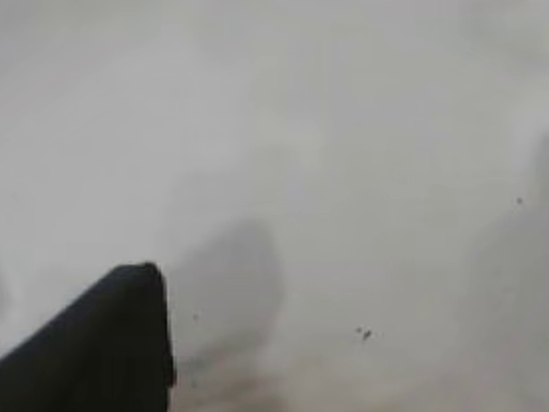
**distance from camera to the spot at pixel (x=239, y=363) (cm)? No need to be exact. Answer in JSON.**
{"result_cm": 25}

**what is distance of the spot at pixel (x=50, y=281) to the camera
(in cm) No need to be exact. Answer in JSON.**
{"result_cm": 24}

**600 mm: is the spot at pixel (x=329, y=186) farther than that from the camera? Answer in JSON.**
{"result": false}

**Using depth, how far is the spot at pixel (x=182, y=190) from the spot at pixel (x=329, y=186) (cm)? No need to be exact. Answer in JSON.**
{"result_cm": 4}

